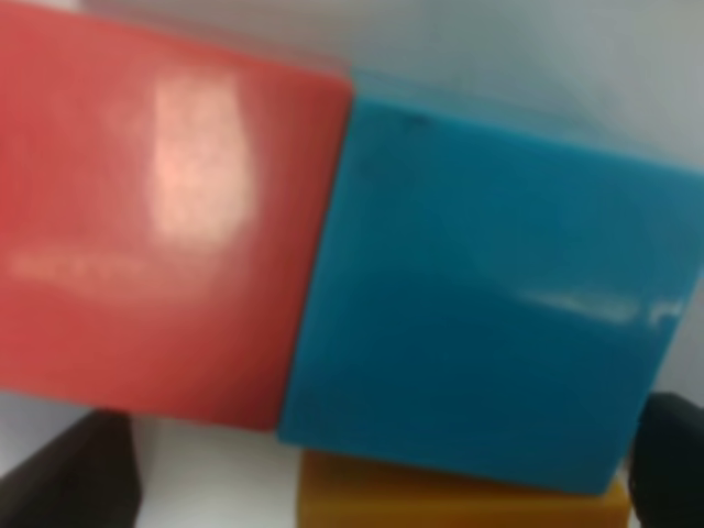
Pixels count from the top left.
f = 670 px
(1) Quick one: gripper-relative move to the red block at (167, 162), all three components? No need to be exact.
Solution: 1 inch left, 2 inches up and 1 inch back in the gripper frame.
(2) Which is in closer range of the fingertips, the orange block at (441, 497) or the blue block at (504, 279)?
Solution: closer: the orange block
